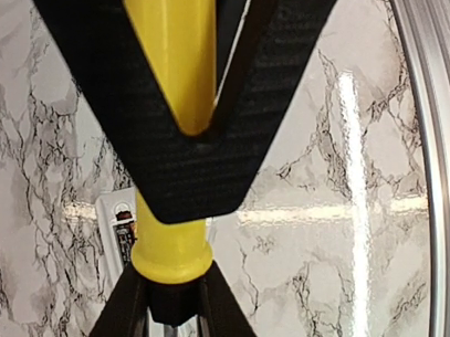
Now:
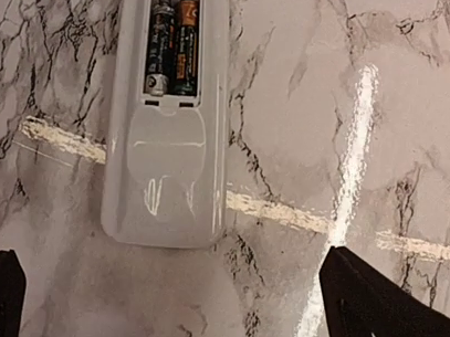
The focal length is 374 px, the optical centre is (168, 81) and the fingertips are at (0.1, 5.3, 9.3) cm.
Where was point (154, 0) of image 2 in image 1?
[114, 228]
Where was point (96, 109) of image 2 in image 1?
[108, 285]
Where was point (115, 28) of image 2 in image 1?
[101, 239]
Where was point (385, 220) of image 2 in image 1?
[289, 301]
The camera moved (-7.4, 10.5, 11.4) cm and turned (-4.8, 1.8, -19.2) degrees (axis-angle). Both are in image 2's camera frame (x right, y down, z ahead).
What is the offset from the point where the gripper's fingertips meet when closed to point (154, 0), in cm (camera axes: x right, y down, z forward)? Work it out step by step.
Match in image 1: (114, 228)
Lens distortion: too large to triangulate
Depth ≈ 16.2 cm
Right of the camera = (x - centre x) × depth / focal length = (154 - 168) × 16.2 / 374 = -0.6 cm
Down from the camera = (y - centre y) × depth / focal length = (0 - 81) × 16.2 / 374 = -3.5 cm
From the fingertips = (right, down, depth) - fingertips = (-0.6, -3.5, 16.2) - (0.1, 5.3, 9.3) = (-0.7, -8.8, 6.9) cm
If I closed now, would that point be between the fingertips? no
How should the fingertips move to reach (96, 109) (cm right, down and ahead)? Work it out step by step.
Match in image 1: (108, 285)
Lens distortion: too large to triangulate
Depth ≈ 16.7 cm
Right of the camera = (x - centre x) × depth / focal length = (96 - 168) × 16.7 / 374 = -3.2 cm
Down from the camera = (y - centre y) × depth / focal length = (109 - 81) × 16.7 / 374 = 1.3 cm
From the fingertips = (right, down, depth) - fingertips = (-3.2, 1.3, 16.7) - (0.1, 5.3, 9.3) = (-3.3, -4.0, 7.4) cm
If I closed now, would that point be between the fingertips? no
